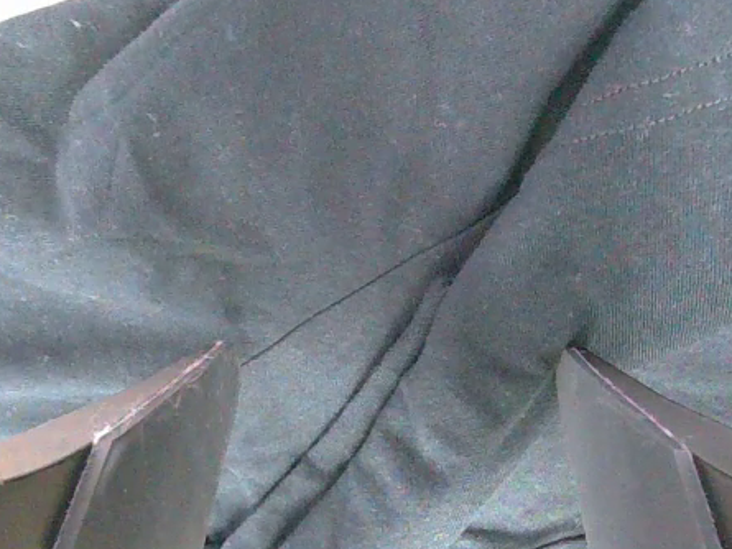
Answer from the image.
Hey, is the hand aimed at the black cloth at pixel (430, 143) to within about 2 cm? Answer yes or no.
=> No.
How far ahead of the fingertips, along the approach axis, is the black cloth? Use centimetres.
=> 3 cm.
